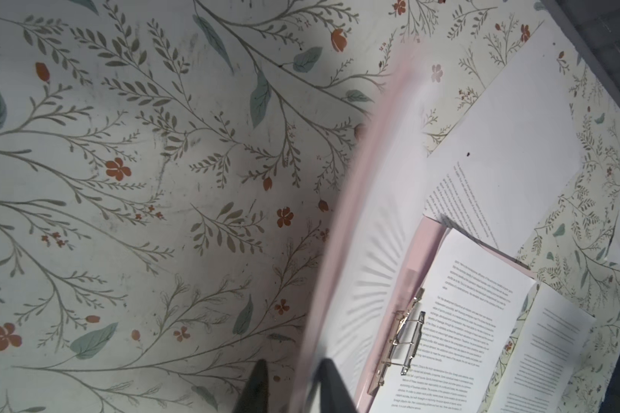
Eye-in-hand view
Your fingertips get to the sheet at (504, 163) if you move the hand 271 millimetres right, 11 millimetres up and 259 millimetres forward.
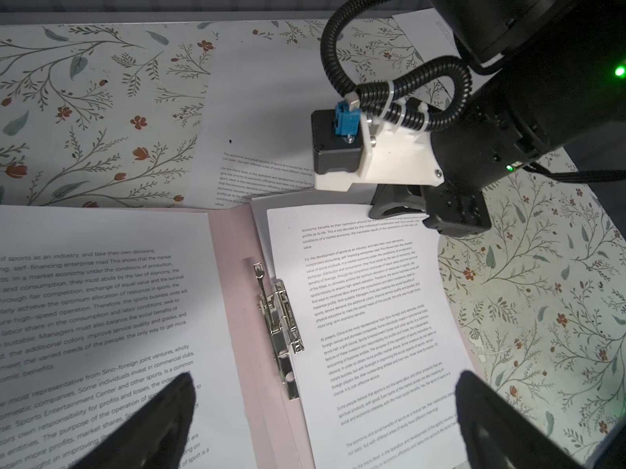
Your fingertips get to the pale pink folder if you move the hand 46 millimetres left, 163 millimetres down and 92 millimetres forward.
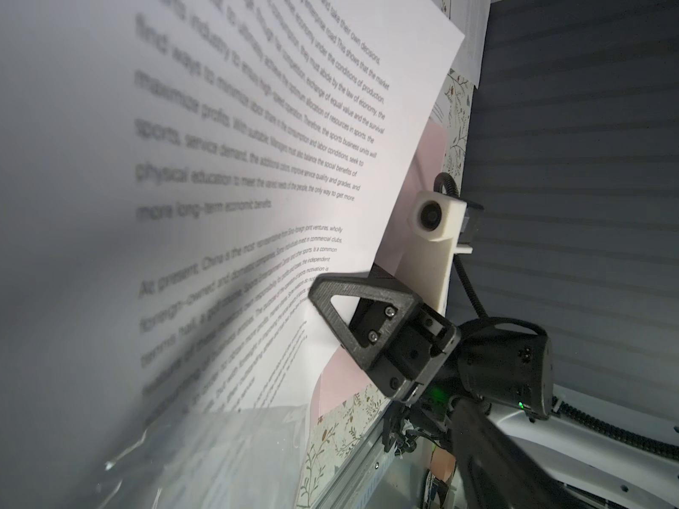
Your fingertips get to the sheet at (254, 92) if you move the hand 18 millimetres left, 90 millimetres up and 30 millimetres forward.
